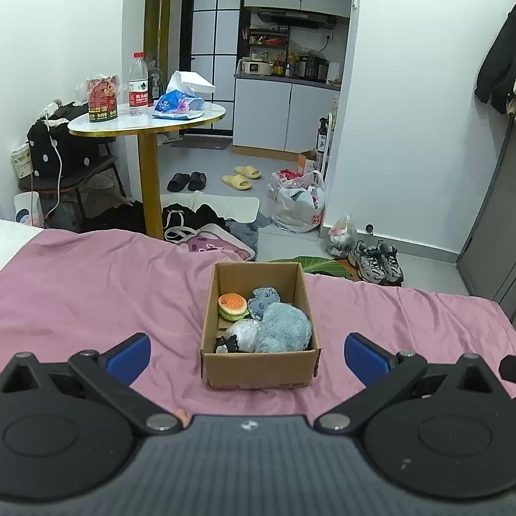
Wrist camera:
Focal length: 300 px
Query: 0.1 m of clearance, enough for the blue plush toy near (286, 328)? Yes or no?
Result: yes
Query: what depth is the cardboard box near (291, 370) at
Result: 0.381 m
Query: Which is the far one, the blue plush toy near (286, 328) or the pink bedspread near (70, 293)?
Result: the pink bedspread
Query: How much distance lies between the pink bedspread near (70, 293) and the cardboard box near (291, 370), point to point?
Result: 0.472 m
